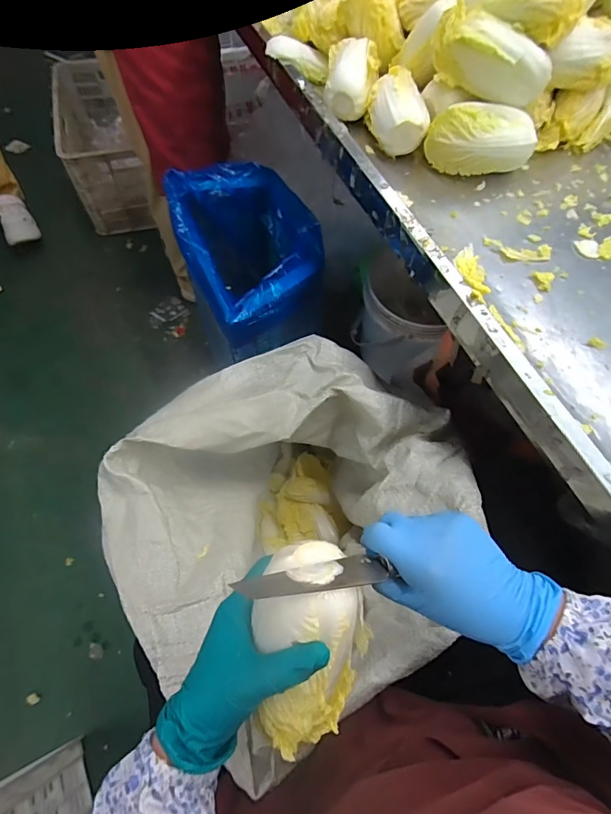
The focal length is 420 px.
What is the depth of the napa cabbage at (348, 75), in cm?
62.4
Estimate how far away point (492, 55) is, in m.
0.511
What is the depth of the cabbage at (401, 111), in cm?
58.9
